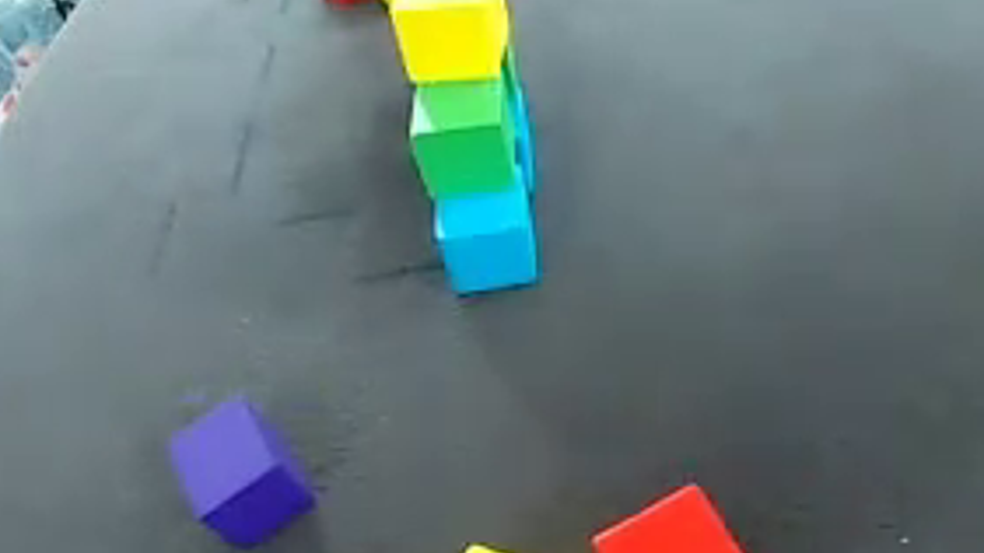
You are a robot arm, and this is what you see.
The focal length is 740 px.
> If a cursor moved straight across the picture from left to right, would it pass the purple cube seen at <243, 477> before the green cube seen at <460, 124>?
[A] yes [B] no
A
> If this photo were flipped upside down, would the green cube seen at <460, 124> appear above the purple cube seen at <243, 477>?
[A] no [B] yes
A
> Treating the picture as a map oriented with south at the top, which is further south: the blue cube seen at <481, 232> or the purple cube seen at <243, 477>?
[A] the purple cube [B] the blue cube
B
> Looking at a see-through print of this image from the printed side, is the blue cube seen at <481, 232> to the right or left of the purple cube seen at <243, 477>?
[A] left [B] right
B
